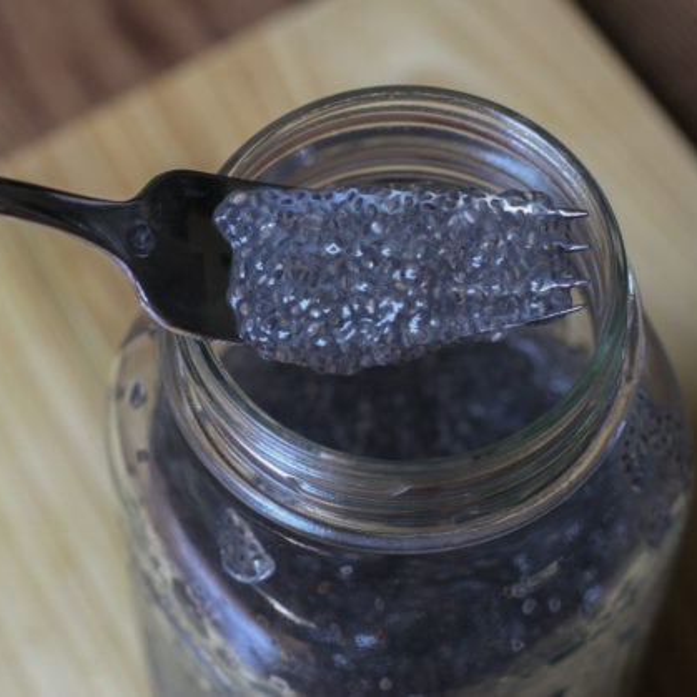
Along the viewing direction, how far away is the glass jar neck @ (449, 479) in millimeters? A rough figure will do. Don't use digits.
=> Three hundred two millimetres
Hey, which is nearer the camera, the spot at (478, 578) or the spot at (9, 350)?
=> The spot at (478, 578)
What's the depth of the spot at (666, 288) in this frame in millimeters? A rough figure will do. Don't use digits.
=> Four hundred thirty-two millimetres
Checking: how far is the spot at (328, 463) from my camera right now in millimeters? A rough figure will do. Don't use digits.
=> Three hundred three millimetres
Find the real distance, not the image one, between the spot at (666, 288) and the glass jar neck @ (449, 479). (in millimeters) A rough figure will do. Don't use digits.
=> One hundred forty-two millimetres
